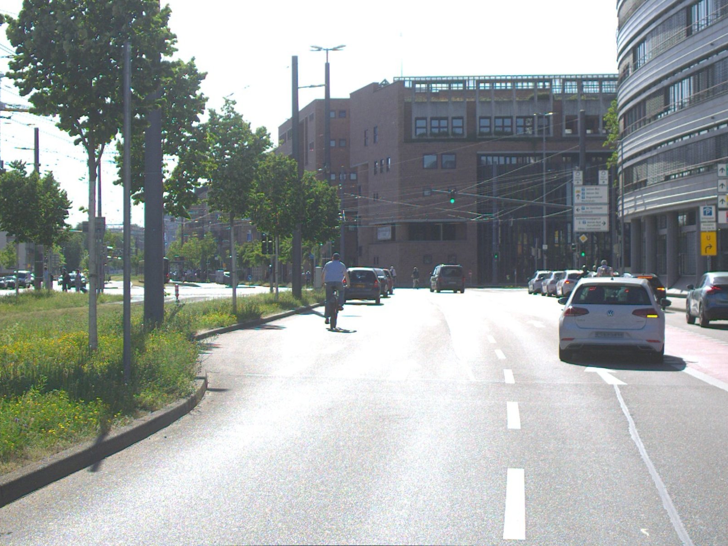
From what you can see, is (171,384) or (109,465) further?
(171,384)

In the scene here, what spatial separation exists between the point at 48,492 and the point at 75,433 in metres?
1.85

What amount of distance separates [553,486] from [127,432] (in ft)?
11.8

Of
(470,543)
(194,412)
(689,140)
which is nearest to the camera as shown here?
(470,543)

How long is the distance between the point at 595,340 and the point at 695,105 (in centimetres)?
5235

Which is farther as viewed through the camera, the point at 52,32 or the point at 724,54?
the point at 724,54

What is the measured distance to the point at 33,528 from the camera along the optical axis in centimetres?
857

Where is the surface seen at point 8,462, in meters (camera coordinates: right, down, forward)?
(-2.37, 1.26, 10.35)

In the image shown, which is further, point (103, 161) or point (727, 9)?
point (727, 9)

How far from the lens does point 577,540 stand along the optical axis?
850 centimetres

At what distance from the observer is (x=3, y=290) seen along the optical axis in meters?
64.2

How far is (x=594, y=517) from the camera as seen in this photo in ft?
31.4

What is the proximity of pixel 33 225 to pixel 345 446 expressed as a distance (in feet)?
191

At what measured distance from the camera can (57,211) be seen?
69294 millimetres

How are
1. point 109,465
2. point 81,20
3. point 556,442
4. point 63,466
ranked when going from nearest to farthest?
point 63,466
point 109,465
point 556,442
point 81,20

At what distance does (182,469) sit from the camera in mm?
11201

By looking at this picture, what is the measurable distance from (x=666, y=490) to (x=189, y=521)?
3.51 m

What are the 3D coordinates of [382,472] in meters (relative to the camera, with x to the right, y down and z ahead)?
(0.13, 1.42, 11.16)

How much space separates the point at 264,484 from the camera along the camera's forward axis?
1037cm

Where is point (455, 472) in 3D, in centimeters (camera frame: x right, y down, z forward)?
(67, 145, 1139)

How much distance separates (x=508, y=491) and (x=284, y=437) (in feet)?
11.5

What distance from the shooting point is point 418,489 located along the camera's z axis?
1027 centimetres

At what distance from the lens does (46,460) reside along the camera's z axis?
10456 millimetres
